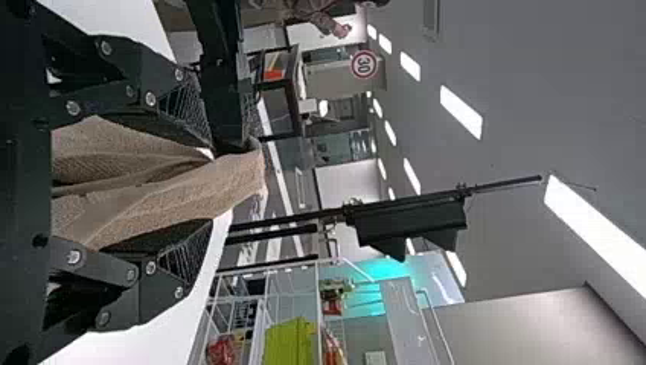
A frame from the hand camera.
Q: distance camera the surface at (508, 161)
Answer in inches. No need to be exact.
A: 132 in.
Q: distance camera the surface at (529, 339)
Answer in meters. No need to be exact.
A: 2.02 m.
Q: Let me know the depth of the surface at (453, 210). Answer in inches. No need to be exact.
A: 84 in.
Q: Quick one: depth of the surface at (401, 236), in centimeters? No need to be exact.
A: 214 cm.
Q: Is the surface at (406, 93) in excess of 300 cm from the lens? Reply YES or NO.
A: YES.
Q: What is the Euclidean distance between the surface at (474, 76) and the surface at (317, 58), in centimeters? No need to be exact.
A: 496 cm.
